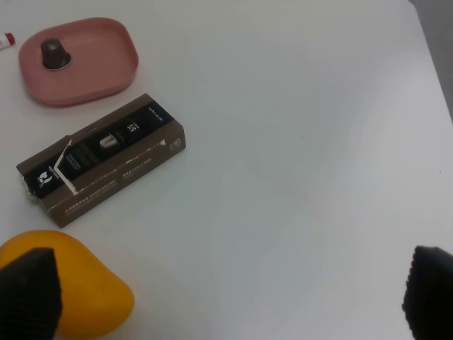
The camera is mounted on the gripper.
**Question:** my fingertips and the box at (107, 159): how far apart?
a. 0.613 m
b. 0.315 m
**Answer:** b

